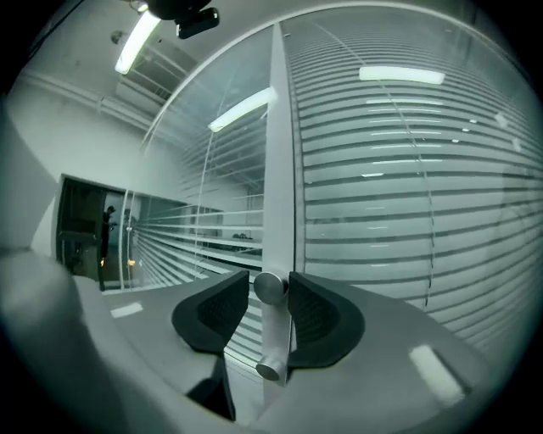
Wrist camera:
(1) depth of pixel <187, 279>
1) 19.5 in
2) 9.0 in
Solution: 2) 9.0 in
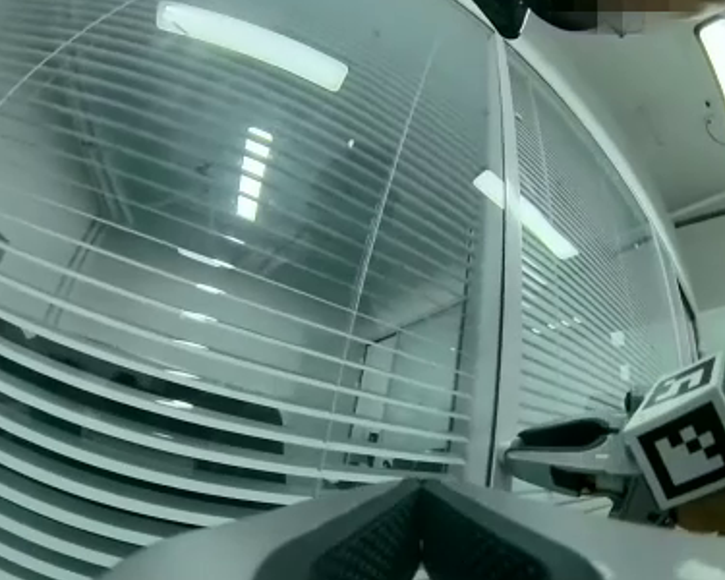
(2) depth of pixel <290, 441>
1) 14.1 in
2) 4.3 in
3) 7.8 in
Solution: 3) 7.8 in
